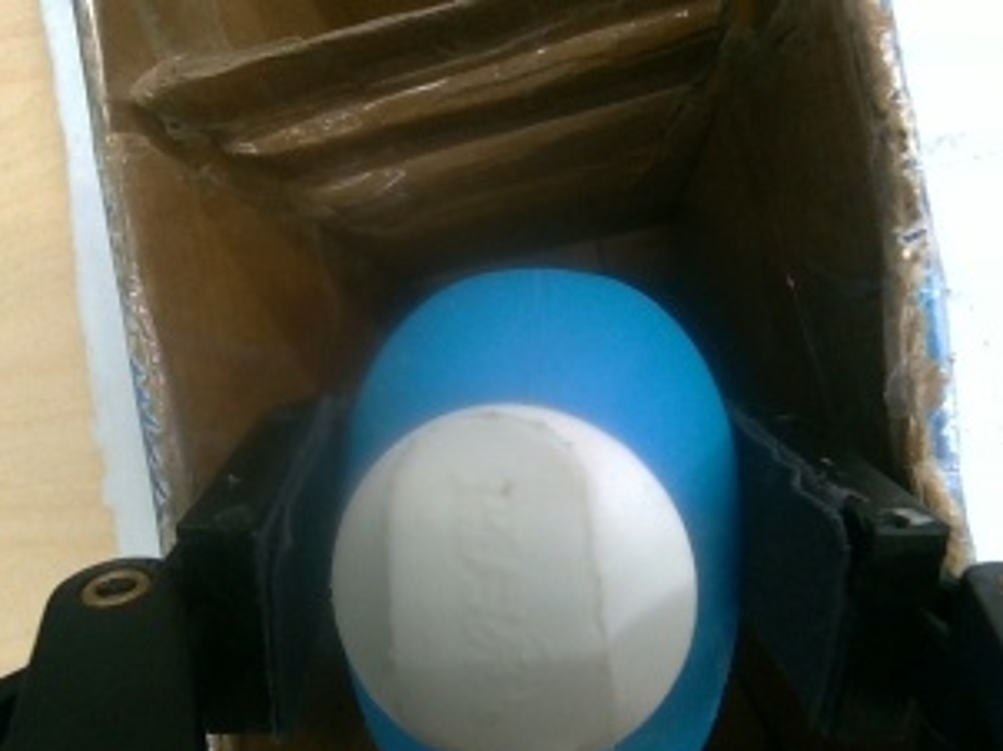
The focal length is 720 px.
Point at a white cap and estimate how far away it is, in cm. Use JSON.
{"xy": [516, 559], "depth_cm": 7.0}
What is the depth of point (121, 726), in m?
0.054
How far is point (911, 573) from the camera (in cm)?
6.9
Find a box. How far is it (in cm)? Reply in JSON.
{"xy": [363, 147], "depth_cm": 14.2}
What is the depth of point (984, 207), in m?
0.234
